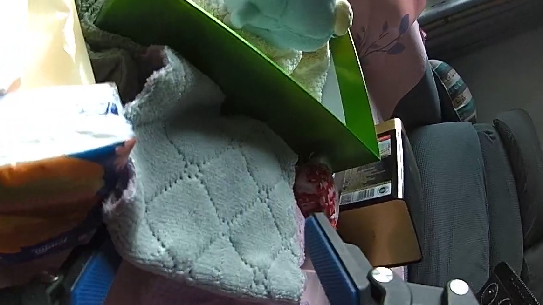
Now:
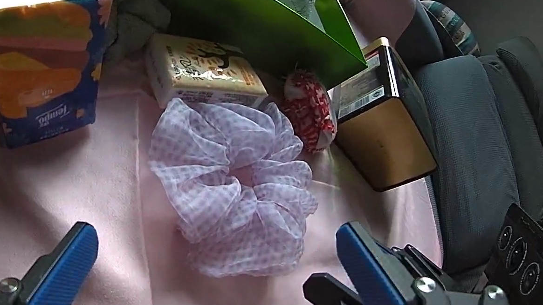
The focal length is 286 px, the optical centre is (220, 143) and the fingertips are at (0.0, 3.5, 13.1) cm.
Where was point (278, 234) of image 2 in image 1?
out of view
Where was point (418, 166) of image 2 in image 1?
[405, 255]
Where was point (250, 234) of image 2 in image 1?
out of view
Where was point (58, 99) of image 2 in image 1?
[58, 236]
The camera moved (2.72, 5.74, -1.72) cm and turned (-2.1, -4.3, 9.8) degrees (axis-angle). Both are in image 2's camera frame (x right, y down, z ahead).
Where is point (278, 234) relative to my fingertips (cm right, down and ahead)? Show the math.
In image 1: out of view, so can't triangulate
Depth ≈ 14.2 cm
Right of the camera ≈ 3.0 cm
Down from the camera ≈ 4.8 cm
Offset = (right, down, depth) - fingertips = (3.0, 4.8, 14.2) - (0.0, 3.5, 13.1) = (3.0, 1.3, 1.1) cm
If I closed now, would that point be between the fingertips? maybe
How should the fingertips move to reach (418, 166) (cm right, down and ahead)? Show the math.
In image 1: (405, 255)
Lens distortion: too large to triangulate
Depth ≈ 26.8 cm
Right of the camera ≈ 22.5 cm
Down from the camera ≈ 2.6 cm
Offset = (right, down, depth) - fingertips = (22.5, 2.6, 26.8) - (0.0, 3.5, 13.1) = (22.5, -0.9, 13.7) cm
If I closed now, would that point be between the fingertips? no
